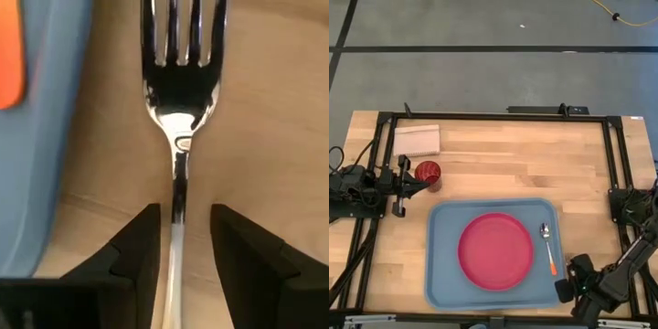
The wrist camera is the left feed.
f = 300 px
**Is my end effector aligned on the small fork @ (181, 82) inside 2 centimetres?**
No

